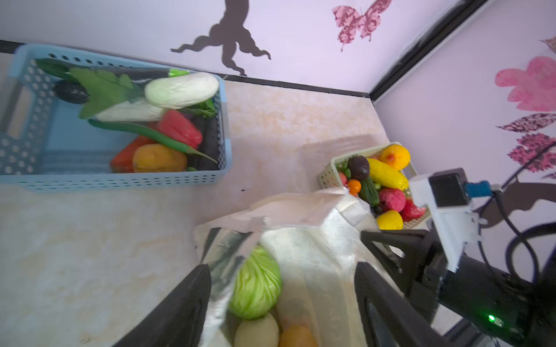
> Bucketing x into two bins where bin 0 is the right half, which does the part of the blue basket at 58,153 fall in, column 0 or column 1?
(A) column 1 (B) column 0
A
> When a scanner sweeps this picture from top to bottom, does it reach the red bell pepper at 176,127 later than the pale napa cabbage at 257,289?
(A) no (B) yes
A
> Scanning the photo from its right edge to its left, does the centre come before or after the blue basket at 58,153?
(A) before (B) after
A
